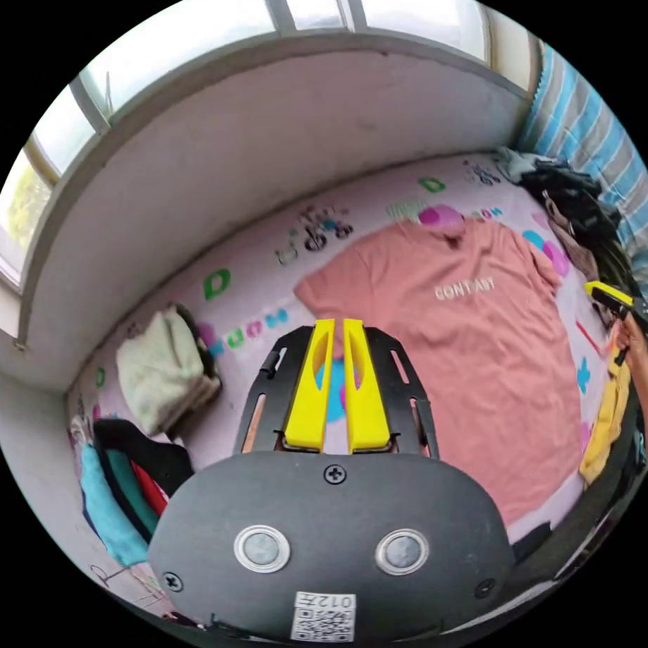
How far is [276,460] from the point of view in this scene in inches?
1.96

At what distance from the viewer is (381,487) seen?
0.139 feet

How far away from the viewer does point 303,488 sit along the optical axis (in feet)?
0.14

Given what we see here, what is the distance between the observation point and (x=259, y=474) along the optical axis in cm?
4.6

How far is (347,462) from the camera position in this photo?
49mm

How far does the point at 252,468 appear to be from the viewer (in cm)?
4.7
